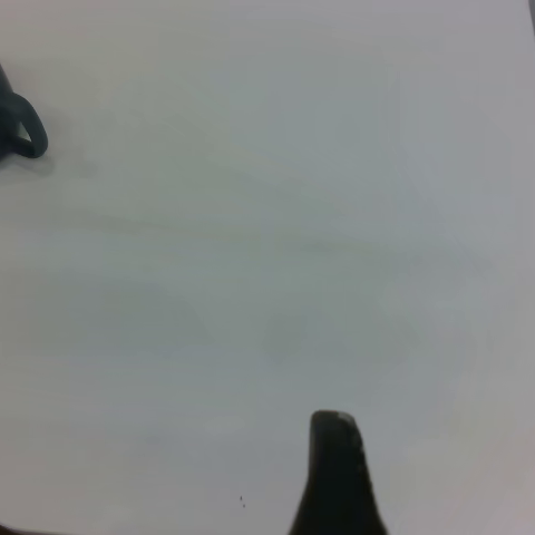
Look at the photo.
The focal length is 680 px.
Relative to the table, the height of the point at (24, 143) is 0.03 meters.
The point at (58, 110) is 0.00 meters above the table.
